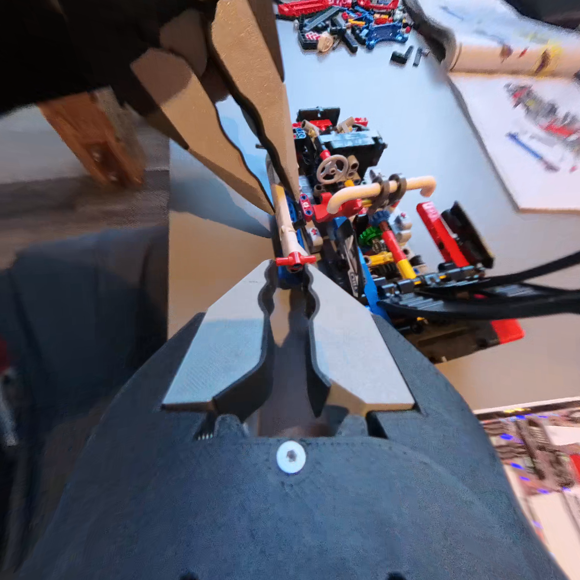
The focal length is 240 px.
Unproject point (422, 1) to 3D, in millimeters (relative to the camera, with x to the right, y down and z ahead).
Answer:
(213, -463, 391)

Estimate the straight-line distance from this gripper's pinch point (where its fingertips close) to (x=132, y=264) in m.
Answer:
0.261

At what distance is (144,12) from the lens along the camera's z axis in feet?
0.362

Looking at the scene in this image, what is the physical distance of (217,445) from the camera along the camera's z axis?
0.051 metres

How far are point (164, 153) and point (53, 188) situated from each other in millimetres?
485

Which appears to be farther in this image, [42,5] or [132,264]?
[132,264]

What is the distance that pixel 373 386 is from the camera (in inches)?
2.69

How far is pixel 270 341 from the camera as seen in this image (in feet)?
0.530

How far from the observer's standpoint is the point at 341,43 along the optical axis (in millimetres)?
357

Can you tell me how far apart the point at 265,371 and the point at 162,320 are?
0.281 m

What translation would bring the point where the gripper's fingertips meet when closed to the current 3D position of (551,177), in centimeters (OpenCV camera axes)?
(28.3, -10.7, 11.1)

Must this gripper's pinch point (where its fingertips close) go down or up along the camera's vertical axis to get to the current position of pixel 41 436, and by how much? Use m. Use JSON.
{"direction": "down", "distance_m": 0.143}

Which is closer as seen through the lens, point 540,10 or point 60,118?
point 540,10

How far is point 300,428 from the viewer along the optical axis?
0.497ft

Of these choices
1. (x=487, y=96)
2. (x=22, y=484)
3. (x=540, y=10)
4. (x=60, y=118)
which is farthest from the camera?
(x=60, y=118)

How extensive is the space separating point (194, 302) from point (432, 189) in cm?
18.6

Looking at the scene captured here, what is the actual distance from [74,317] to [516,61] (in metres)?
0.645

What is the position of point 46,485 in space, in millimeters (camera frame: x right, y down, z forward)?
(-200, 161, 201)

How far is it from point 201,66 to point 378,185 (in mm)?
124

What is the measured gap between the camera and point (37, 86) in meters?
0.135

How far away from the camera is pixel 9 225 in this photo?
3.156ft

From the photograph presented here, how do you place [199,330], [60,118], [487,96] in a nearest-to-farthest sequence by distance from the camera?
[199,330]
[487,96]
[60,118]

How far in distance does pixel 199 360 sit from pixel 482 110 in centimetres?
43.1

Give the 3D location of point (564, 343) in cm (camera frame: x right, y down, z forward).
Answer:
(21.4, 4.2, 19.0)

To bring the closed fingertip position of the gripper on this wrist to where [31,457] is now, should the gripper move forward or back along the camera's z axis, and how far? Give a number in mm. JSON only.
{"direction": "forward", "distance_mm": 53}

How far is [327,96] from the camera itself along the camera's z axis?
0.988 feet

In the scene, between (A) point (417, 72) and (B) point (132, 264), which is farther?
(A) point (417, 72)
